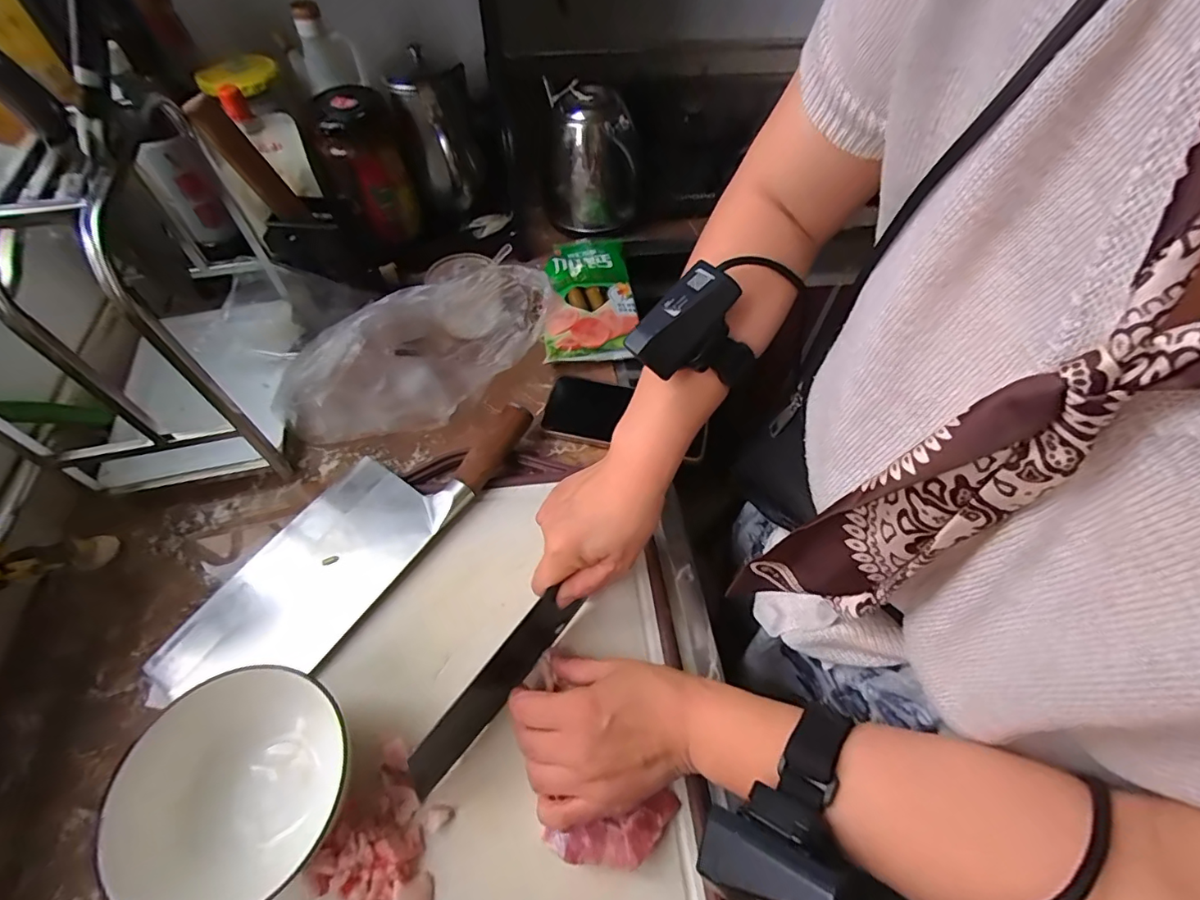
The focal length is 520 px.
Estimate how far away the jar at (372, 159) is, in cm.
59.1
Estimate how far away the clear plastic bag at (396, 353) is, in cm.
49.2
